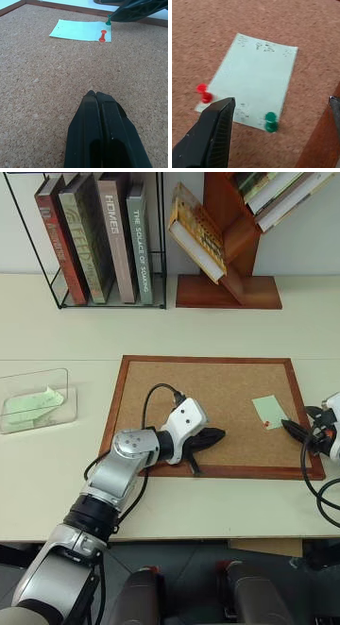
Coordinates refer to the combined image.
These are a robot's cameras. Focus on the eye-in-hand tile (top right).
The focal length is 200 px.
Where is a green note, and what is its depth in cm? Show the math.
Location: (251, 82)
Edge pixels: (216, 72), (287, 90)
Size in pixels = sqrt((287 - 216)**2 + (90 - 72)**2) = 73 px
Actual size ~ 5.1 cm
Depth = focal length * actual size / size in pixels = 200 * 5.1 / 73 = 14.0 cm
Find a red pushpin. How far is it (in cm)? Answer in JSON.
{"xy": [204, 94], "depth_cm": 12.2}
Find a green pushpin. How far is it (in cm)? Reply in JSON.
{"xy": [271, 121], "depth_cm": 11.3}
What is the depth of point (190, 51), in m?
0.15
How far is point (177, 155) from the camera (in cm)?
6.4
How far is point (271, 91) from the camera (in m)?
0.13
